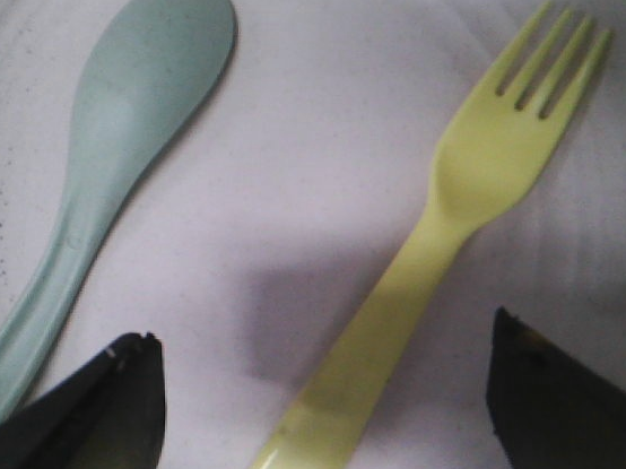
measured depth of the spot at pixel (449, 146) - 14.4 centimeters
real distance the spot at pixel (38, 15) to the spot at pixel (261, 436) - 13.9 centimeters
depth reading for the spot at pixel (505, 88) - 14.1 centimeters
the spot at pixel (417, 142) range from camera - 14.9 centimeters
